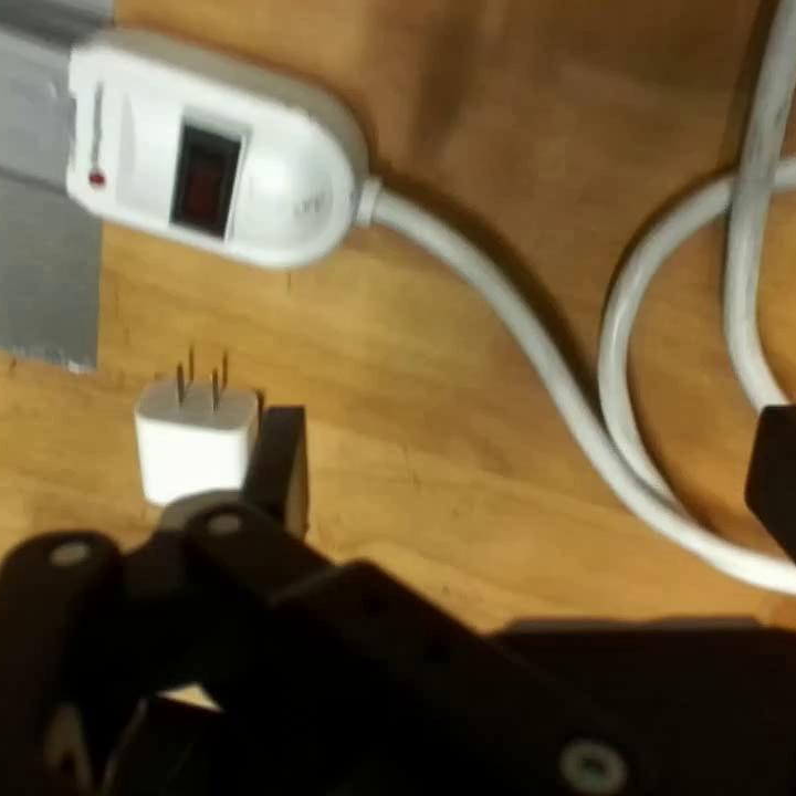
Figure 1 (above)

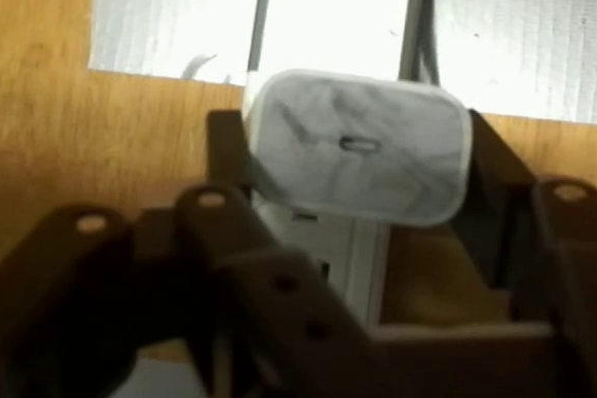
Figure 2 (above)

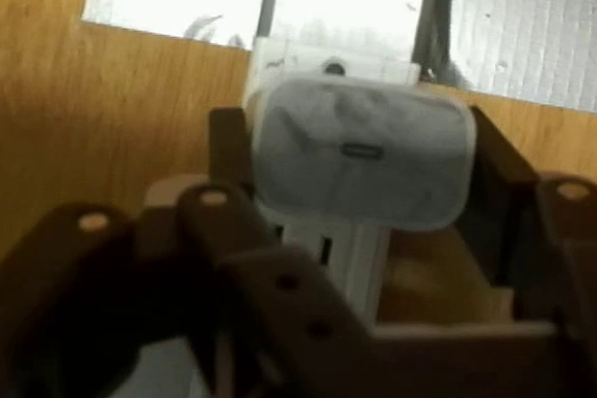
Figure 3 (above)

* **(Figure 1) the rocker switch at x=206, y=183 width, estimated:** 1.6 cm
